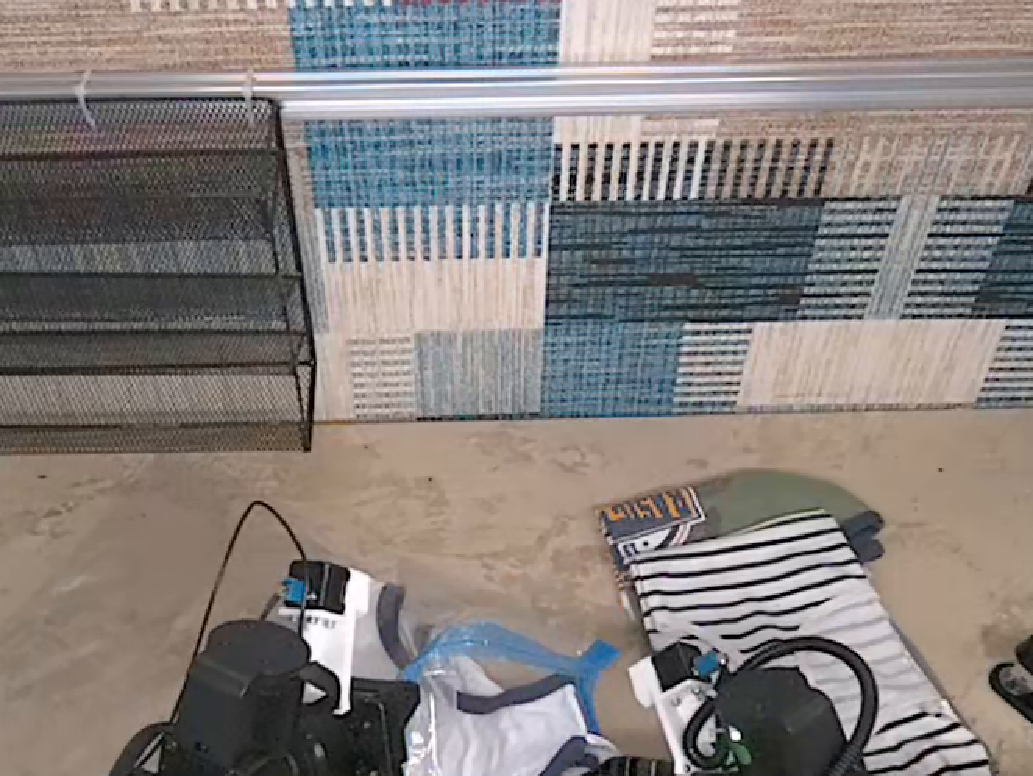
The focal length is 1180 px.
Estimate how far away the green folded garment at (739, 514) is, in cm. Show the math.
Edges: (598, 512), (880, 517)
Actual size ≈ 26.5 cm
Size in the image = √((880 − 598)² + (517 − 512)²) = 282 px
Depth = focal length × actual size / size in the image = 1180 × 26.5 / 282 = 110.9 cm
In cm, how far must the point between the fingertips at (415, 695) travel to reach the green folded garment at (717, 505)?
42.9
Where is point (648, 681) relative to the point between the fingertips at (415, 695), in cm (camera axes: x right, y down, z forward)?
16.2, -1.0, 0.1
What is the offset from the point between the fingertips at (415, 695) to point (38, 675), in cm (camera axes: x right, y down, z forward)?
-34.3, 1.0, 22.1
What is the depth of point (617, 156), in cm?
103.7
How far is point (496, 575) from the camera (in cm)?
111.7
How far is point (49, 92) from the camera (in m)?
0.937
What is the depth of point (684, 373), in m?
1.230
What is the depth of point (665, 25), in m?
0.940
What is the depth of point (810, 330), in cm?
119.3
